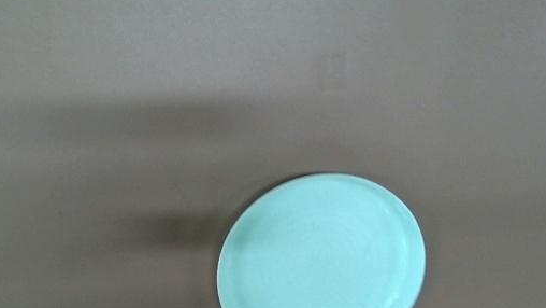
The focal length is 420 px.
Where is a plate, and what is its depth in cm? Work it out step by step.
Location: (324, 254)
Edge pixels: (218, 289), (424, 244)
Span in pixels = √((424 - 218)² + (289 - 244)²) = 211 px
Physical span ≈ 18.6 cm
Depth = focal length × physical span / span in pixels = 420 × 18.6 / 211 = 37.0 cm
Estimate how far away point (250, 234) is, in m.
0.363
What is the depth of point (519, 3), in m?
0.317
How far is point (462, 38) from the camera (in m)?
0.323
